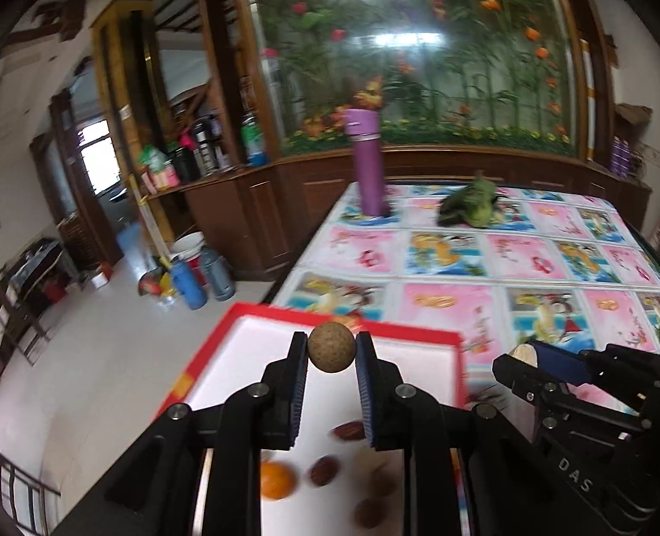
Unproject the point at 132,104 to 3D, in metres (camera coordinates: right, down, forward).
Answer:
(-1.378, -1.159, 1.218)

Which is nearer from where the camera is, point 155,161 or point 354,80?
point 354,80

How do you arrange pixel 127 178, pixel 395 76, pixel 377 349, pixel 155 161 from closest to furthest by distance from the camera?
pixel 377 349
pixel 395 76
pixel 155 161
pixel 127 178

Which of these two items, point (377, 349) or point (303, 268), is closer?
point (377, 349)

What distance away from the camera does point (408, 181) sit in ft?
2.233

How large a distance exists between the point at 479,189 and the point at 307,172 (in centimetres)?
110.4

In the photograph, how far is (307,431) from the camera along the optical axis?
0.653 ft

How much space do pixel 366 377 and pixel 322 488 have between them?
15.1 cm

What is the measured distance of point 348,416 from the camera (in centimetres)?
20.8

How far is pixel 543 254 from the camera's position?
0.345 metres

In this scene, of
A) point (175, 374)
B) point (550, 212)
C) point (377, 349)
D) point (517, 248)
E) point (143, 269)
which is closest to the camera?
point (377, 349)

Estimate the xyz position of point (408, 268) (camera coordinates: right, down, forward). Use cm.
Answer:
(11.5, 0.1, 38.1)

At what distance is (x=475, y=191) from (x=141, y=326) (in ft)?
6.631

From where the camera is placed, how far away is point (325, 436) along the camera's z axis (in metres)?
0.193

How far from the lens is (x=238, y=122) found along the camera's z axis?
1.336 m

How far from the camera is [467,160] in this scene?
3.616 feet

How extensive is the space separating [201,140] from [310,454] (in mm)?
1807

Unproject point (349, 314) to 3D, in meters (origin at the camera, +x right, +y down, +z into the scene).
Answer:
(0.024, 0.058, 0.327)

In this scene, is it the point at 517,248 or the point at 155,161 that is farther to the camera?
the point at 155,161

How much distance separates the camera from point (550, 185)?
1.004 m

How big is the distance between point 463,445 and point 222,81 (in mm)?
1693

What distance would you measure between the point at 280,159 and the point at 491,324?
1371mm

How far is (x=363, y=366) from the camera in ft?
0.302
